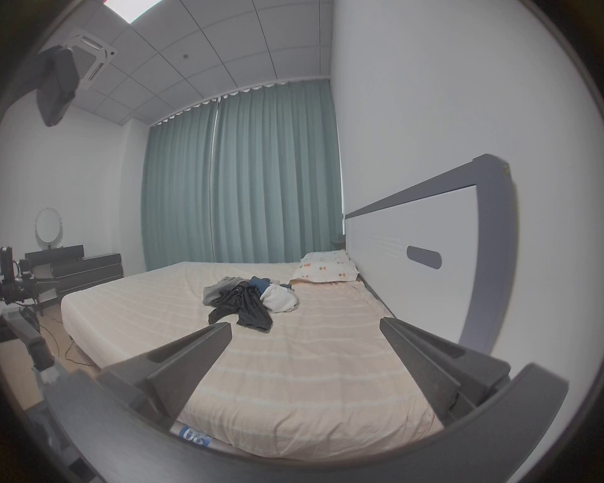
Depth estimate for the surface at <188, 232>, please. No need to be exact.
Relative to the camera, the surface at <188, 232> sits at a depth of 2.08 m.

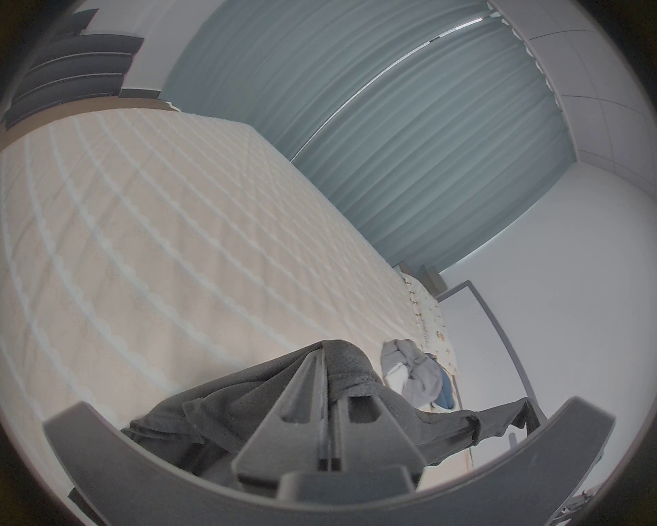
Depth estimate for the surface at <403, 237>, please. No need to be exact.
Relative to the camera, the surface at <403, 237> sits at a depth of 1.48 m.

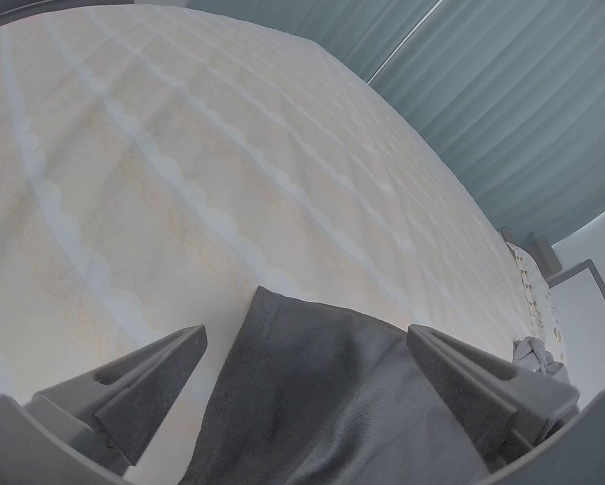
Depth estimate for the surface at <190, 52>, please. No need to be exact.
Relative to the camera, the surface at <190, 52> sits at a depth of 0.22 m.

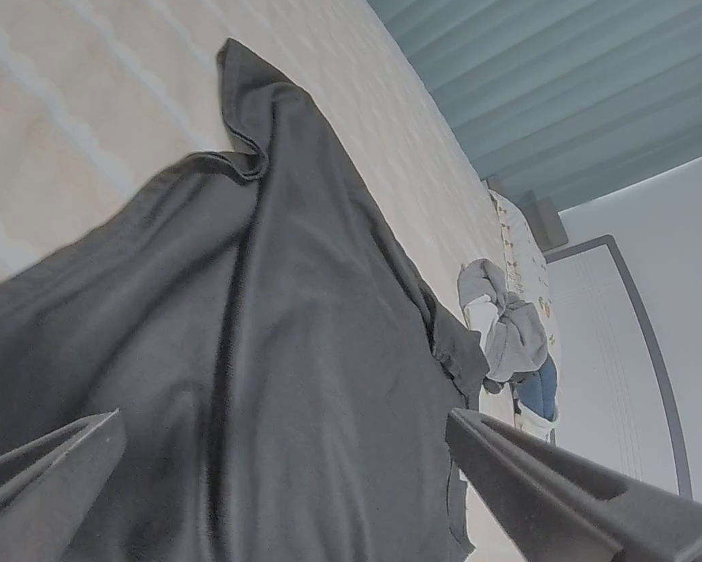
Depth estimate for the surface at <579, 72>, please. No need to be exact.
Relative to the camera, the surface at <579, 72> sits at a depth of 1.26 m.

